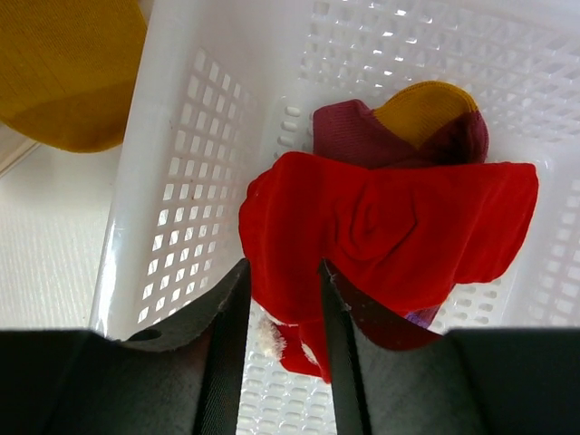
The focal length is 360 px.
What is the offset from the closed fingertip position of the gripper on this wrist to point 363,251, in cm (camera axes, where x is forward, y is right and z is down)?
(3.0, 4.0, -0.4)

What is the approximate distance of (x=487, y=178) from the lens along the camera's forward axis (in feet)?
0.61

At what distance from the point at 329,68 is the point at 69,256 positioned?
200 millimetres

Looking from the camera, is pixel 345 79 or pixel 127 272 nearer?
pixel 127 272

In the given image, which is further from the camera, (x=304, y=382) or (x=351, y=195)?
(x=304, y=382)

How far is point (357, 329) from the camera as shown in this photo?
0.08 m

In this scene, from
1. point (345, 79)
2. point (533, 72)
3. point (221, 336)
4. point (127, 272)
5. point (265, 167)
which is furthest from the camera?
point (265, 167)

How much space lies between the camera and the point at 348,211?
172 millimetres

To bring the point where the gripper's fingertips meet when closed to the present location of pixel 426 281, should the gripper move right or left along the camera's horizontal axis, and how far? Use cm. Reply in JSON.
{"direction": "right", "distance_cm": 7.5}

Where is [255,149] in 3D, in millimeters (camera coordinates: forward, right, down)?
(216, -20, -42)

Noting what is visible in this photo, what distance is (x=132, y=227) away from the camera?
127 mm

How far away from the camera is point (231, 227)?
0.718 feet

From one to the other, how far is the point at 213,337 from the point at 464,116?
0.17m

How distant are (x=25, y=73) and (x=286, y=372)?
8.59 inches

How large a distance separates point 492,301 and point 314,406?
0.14m

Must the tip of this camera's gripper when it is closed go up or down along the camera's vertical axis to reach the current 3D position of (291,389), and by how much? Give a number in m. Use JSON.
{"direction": "down", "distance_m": 0.097}

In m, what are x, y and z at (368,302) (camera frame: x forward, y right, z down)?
(0.098, 0.022, 0.023)

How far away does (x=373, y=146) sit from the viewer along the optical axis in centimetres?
20.3

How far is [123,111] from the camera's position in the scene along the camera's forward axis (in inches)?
7.46

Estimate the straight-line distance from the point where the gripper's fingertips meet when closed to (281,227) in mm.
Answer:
24

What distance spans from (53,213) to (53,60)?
11.7 cm

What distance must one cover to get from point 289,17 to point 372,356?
0.14m

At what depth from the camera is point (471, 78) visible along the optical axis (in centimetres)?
16.7

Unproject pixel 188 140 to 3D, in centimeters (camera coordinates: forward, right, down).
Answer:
(14.1, -4.0, -3.1)

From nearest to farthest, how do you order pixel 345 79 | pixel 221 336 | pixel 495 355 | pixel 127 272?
pixel 495 355 → pixel 221 336 → pixel 127 272 → pixel 345 79

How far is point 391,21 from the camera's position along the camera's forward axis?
0.14 metres

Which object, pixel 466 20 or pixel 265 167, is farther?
pixel 265 167
